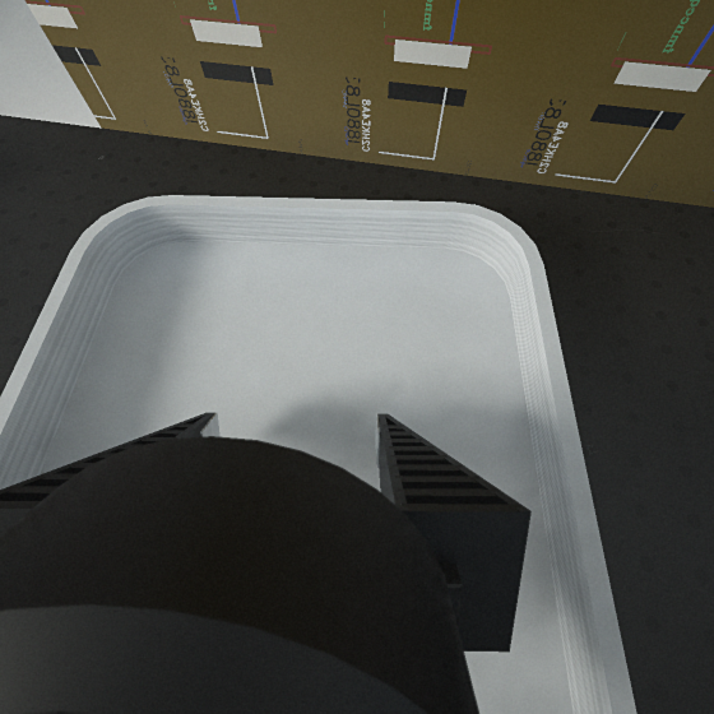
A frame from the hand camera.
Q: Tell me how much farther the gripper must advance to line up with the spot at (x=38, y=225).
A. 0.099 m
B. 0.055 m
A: A.
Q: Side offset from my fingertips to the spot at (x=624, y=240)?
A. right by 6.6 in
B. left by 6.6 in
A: A.
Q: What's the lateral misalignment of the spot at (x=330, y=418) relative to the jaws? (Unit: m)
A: Right by 0.012 m
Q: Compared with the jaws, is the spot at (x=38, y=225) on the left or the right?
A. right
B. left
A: B.
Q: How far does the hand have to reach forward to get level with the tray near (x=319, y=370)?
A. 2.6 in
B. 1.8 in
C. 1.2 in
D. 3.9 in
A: C.
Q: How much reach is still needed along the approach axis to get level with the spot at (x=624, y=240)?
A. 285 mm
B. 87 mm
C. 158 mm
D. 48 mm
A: B.
